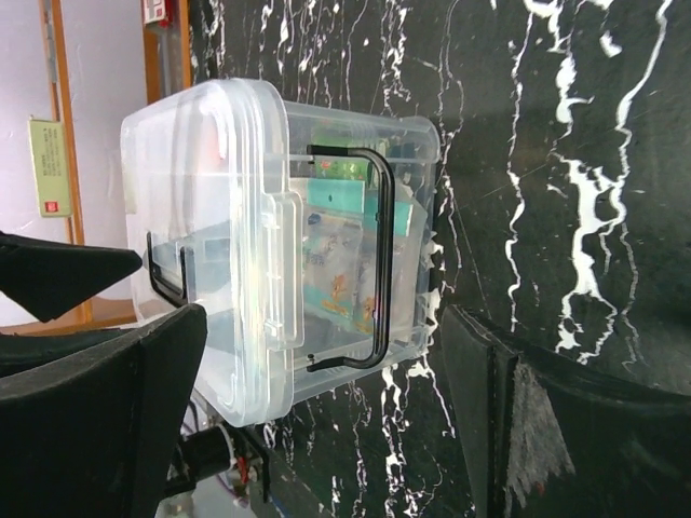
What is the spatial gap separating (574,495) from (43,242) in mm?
313

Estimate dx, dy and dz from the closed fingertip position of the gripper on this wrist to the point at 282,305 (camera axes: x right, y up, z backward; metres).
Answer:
(-0.020, -0.002, -0.036)

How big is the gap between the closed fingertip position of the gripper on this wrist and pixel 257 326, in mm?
51

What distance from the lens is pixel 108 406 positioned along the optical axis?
0.274 ft

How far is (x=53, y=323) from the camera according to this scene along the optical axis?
497 mm

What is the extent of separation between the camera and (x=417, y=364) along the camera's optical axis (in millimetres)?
290

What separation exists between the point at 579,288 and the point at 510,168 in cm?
6.9

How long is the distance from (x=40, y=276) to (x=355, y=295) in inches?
8.08

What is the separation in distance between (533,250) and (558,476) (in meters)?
0.160

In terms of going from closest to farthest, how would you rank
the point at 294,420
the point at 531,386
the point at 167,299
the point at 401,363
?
1. the point at 531,386
2. the point at 167,299
3. the point at 401,363
4. the point at 294,420

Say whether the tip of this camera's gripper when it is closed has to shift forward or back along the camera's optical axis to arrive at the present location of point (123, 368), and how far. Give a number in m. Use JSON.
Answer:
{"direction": "back", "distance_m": 0.060}

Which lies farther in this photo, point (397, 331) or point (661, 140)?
point (397, 331)

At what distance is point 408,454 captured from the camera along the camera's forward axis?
30.7 cm

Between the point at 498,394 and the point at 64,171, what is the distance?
1.833 feet

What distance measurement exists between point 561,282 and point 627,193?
0.161 feet

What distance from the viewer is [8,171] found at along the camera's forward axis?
2.077 feet

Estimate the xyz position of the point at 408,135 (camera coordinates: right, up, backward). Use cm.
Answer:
(3.4, 7.0, -23.3)

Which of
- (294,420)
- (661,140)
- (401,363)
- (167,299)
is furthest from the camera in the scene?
(294,420)

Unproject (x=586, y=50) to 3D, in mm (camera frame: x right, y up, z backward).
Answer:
(106, 94, -185)

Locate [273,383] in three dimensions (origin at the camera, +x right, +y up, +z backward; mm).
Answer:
(-34, -56, -198)

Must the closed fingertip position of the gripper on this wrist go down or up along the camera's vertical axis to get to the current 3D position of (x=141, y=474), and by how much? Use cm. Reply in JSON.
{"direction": "down", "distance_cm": 3.3}

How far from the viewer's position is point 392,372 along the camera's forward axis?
31.2cm

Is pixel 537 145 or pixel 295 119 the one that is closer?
pixel 295 119

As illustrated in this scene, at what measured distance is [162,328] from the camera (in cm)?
11.2

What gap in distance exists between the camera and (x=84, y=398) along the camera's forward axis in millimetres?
76

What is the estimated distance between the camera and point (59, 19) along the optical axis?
1.459 ft

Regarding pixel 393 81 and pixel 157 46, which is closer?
pixel 393 81
